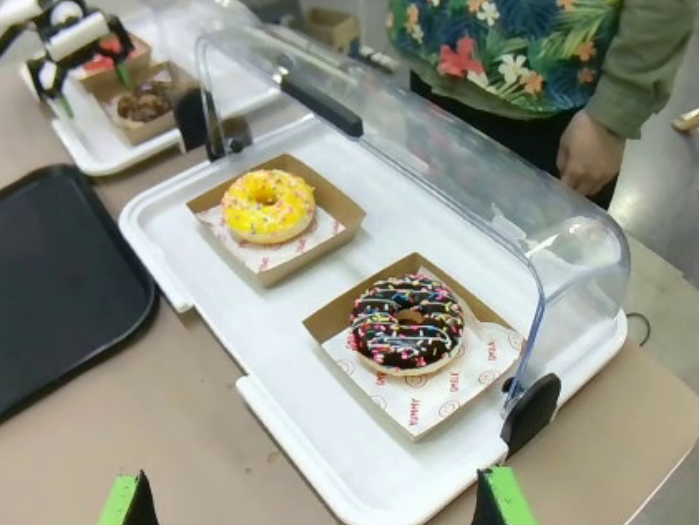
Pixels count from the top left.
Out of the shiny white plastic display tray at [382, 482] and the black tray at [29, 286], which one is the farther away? the black tray
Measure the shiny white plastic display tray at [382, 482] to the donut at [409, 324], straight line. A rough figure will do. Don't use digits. thirteen centimetres
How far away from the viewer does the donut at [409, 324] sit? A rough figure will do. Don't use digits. forty-eight centimetres
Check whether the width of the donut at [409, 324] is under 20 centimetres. yes
